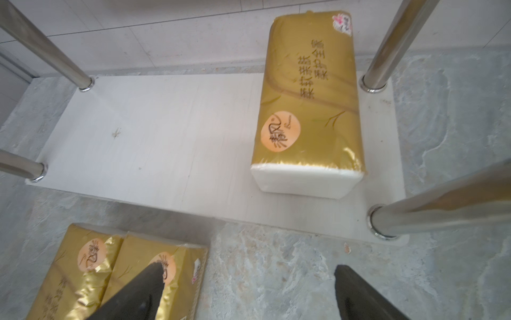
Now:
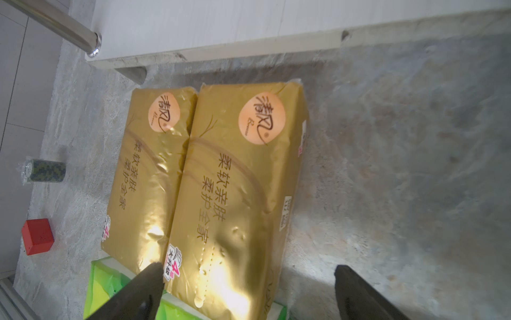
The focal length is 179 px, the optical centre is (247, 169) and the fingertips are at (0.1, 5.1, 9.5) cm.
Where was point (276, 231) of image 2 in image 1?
out of view
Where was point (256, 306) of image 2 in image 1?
out of view
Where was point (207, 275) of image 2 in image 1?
out of view
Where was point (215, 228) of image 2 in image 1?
out of view
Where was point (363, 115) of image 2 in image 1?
[240, 245]
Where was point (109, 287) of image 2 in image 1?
out of view
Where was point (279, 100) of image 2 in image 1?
[172, 259]
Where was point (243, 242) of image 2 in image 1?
out of view
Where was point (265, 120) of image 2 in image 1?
[163, 273]
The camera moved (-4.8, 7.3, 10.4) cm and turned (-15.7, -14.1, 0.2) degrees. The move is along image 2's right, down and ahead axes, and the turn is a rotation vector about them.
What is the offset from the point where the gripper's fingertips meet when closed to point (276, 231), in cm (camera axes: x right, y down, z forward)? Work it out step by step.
In image 1: out of view, so can't triangulate
Estimated depth ~ 12.2 cm
Right of the camera ~ 2.0 cm
Down from the camera ~ 3.9 cm
Offset = (right, down, depth) - fingertips = (2.0, 3.9, 12.2) - (0.1, 5.1, 9.5) = (1.9, -1.2, 2.7) cm
If I closed now, would that point be between the fingertips? no
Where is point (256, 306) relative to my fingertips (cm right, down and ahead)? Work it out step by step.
In image 1: out of view, so can't triangulate
Estimated depth ~ 11.7 cm
Right of the camera ~ 0.6 cm
Down from the camera ~ 8.3 cm
Offset = (right, down, depth) - fingertips = (0.6, 8.3, 11.7) - (0.1, 5.1, 9.5) = (0.5, 3.2, 2.2) cm
If I closed now, would that point be between the fingertips? no
